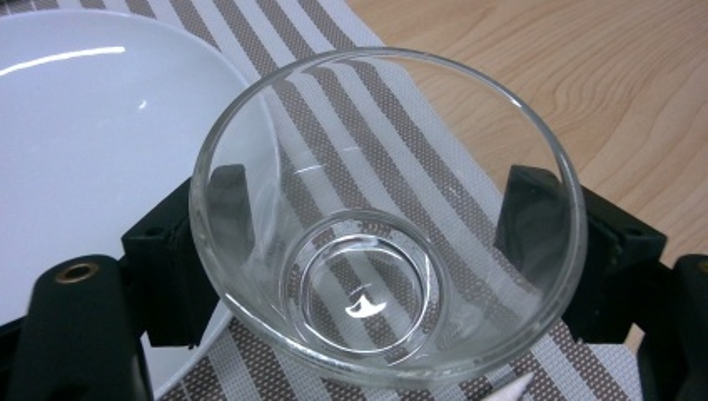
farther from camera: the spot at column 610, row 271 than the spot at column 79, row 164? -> no
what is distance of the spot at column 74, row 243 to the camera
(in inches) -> 6.1 in
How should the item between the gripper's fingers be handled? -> Gently, since it may be breakable.
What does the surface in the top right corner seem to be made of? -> It seems to be made of light wood or a wood-look material.
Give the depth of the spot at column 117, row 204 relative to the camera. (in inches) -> 6.4 in
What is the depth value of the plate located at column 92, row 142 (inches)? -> 6.8 in
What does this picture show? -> A gripper's black fingers are on either side of a clear, empty glass bowl or cup above a striped placemat, with a white plate to the left and a light wood-look table beneath.
